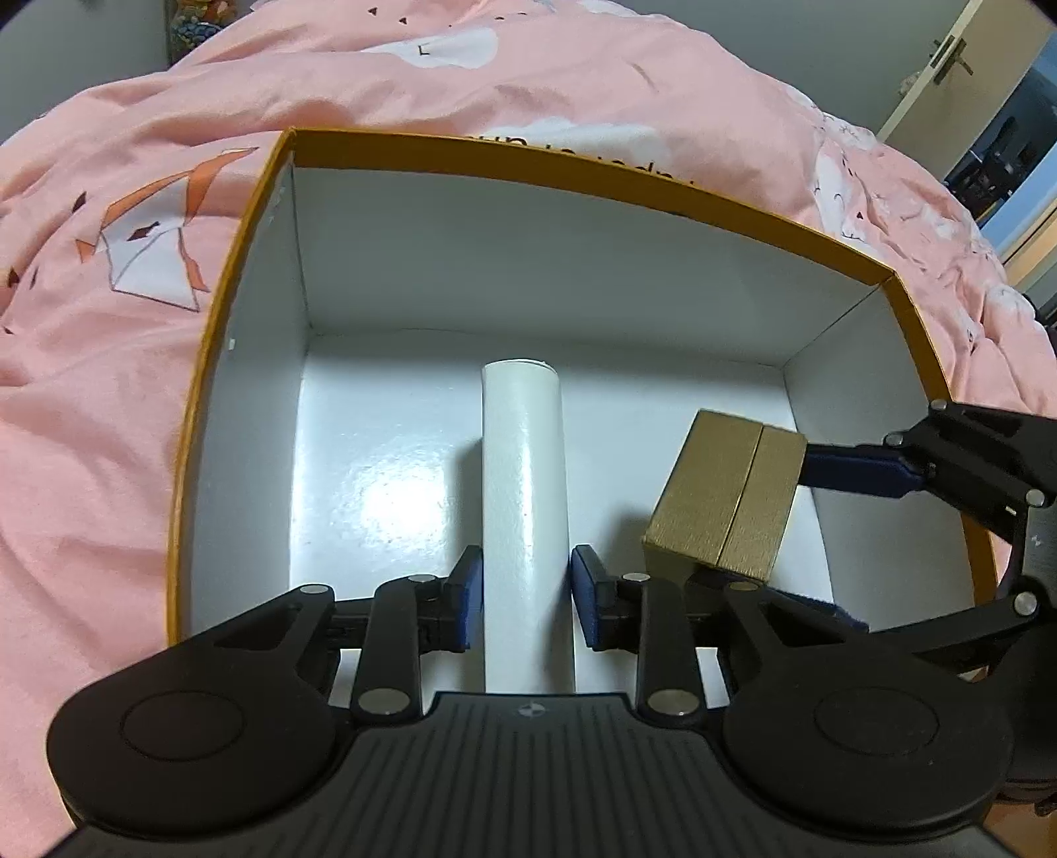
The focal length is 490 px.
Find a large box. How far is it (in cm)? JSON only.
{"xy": [218, 309], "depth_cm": 10.0}
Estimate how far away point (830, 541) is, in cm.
26.2
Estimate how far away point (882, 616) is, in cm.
21.5
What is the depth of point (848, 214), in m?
0.474
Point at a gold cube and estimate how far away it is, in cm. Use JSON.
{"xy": [727, 495], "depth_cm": 15.5}
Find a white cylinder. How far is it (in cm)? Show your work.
Position in the image: (524, 501)
Opposite edges: (482, 527), (569, 525)
Size in pixels = √((569 - 482)² + (527 - 525)²) = 87 px
True size ≈ 2.8 cm
Depth = focal length × true size / size in pixels = 490 × 2.8 / 87 = 15.8 cm
